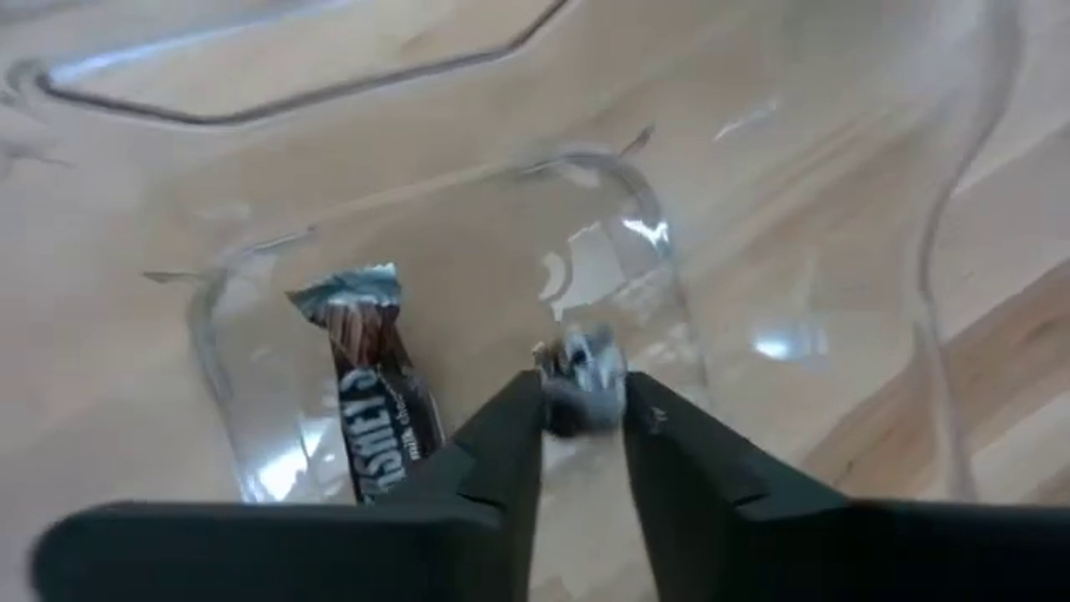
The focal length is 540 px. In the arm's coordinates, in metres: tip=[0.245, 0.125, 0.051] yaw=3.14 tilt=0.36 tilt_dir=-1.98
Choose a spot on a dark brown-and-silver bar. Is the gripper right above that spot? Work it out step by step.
Dark brown-and-silver bar: at (371, 397)
Going straight down, the gripper lands at: (542, 363)
Gap right in the picture ≈ -0.049 m
Gap up in the picture ≈ -0.006 m
Picture right, in the arm's axes = (cos(yaw), sin(yaw)) = (cos(3.14), sin(3.14)) = (-1.000, 0.002)
Picture up, in the arm's axes = (-sin(yaw), cos(yaw)) = (-0.002, -1.000)
Move = gap right · picture right + gap up · picture up = -0.049 · (-1.000, 0.002) + (-0.006) · (-0.002, -1.000) = (0.049, 0.006) m
Target = tip + move = (0.245, 0.125) + (0.049, 0.006) = (0.294, 0.131) m
Distance to move = √(0.049² + 0.006²) = 0.049 m
Lined up (within 0.02 m)? 0.049 ≥ 0.02, so no
